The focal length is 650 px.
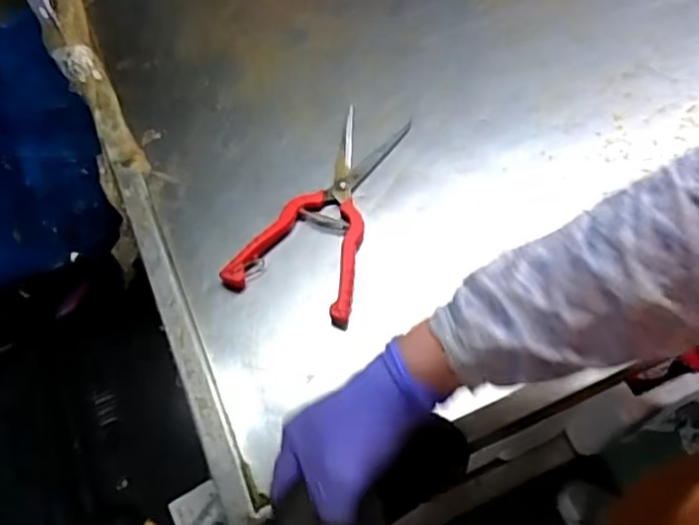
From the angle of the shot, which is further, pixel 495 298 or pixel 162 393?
pixel 162 393

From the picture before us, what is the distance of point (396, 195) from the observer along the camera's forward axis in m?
0.600

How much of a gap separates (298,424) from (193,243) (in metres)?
0.231

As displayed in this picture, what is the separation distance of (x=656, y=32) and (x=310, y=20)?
1.204 ft

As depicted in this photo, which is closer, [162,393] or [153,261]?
[153,261]

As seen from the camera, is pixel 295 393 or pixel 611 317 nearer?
pixel 611 317

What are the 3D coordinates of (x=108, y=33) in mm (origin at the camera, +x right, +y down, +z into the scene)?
(-258, -245, 710)

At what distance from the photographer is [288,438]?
418 mm

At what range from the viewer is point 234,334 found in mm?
543

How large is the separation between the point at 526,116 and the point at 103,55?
1.454 feet

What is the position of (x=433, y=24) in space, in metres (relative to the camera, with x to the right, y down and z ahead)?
(0.090, -0.255, 0.699)

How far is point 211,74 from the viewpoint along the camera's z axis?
0.684 m

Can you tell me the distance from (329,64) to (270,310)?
10.91 inches

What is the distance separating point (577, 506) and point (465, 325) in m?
0.945

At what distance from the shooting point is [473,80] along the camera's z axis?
656mm

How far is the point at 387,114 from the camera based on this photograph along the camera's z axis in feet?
2.079

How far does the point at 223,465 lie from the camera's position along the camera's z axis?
0.472 meters

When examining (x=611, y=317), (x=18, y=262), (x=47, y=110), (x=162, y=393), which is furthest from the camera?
(x=47, y=110)

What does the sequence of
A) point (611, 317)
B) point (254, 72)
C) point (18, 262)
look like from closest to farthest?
point (611, 317), point (254, 72), point (18, 262)

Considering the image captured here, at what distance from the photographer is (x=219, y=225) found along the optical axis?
59.1cm

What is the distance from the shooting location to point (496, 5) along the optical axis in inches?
28.00

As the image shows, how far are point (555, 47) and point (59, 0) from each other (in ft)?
1.710

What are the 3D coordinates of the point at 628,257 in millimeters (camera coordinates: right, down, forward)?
(150, -3, 346)
